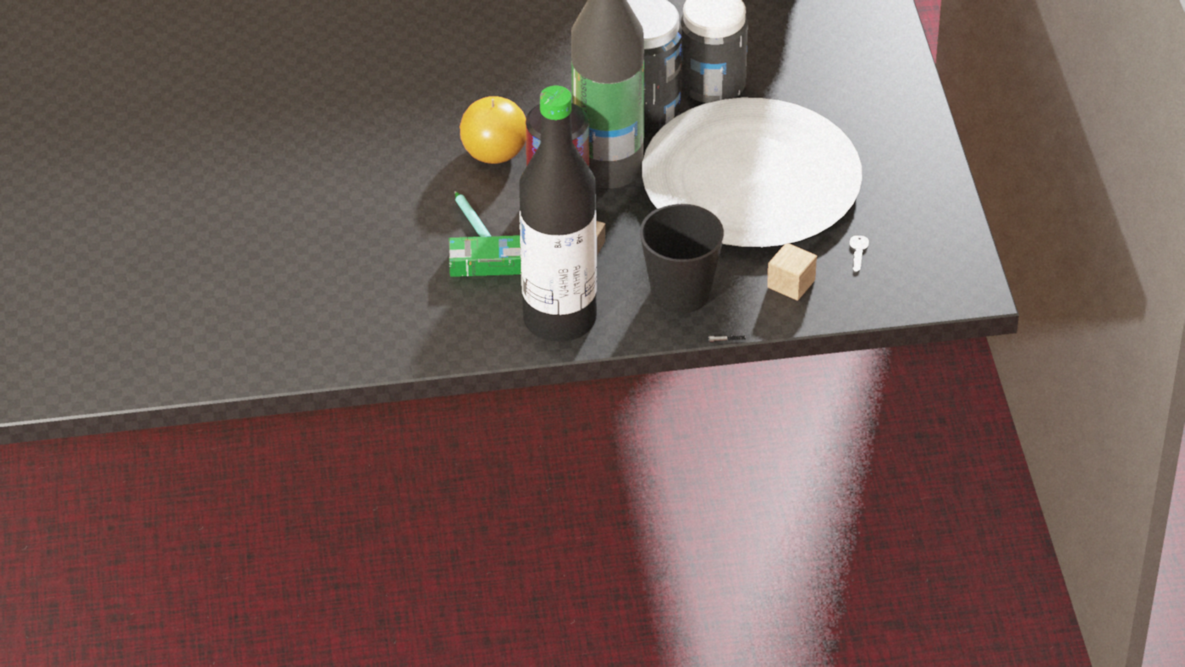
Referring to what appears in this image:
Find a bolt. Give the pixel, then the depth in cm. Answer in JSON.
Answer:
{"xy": [725, 338], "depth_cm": 340.7}

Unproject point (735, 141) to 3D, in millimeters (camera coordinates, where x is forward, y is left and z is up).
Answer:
(3619, -155, 208)

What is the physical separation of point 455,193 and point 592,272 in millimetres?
256

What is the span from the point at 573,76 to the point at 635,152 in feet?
0.386

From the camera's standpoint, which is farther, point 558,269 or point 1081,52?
point 1081,52

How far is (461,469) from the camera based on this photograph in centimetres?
426.7

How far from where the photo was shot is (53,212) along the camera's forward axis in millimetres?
3553

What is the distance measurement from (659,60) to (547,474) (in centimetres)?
85.4

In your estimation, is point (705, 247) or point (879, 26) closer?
point (705, 247)

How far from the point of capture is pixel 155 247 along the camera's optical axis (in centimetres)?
351.4

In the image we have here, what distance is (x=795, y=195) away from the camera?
3.558m

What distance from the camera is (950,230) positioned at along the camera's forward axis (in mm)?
3525

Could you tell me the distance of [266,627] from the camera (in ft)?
13.403

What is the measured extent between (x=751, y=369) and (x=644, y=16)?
92.3 centimetres

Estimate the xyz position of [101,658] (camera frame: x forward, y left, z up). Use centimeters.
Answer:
(405.2, 59.7, -39.6)

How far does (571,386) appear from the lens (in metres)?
4.369

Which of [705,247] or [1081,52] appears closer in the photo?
[705,247]

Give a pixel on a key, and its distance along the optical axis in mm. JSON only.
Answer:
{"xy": [859, 247], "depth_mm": 3502}

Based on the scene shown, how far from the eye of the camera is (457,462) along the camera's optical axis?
4.275m
